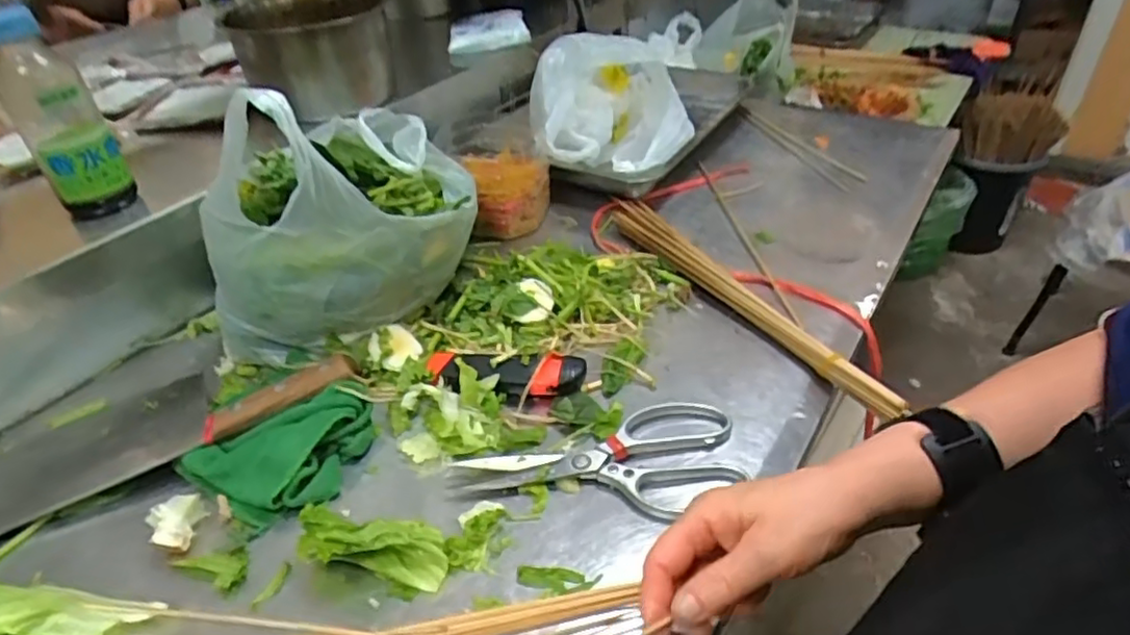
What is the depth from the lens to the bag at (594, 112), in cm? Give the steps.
Opposite edges: (530, 124), (693, 125)
Physical size across the view ≈ 22.0 cm
Size in the image = √((693 − 530)² + (125 − 124)²) = 163 px
Focal length ≈ 670 px
Distance = focal length × physical size / size in the image = 670 × 22.0 / 163 = 90.4 cm
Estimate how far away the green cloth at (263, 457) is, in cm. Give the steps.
Opposite edges: (198, 484), (372, 405)
Physical size across the view ≈ 15.0 cm
Size in the image = √((372 − 198)² + (484 − 405)²) = 191 px
Distance = focal length × physical size / size in the image = 670 × 15.0 / 191 = 52.6 cm
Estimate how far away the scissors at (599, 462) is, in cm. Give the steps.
Opposite edges: (454, 494), (729, 416)
Physical size across the view ≈ 21.6 cm
Size in the image = √((729 − 454)² + (494 − 416)²) = 286 px
Distance = focal length × physical size / size in the image = 670 × 21.6 / 286 = 50.6 cm
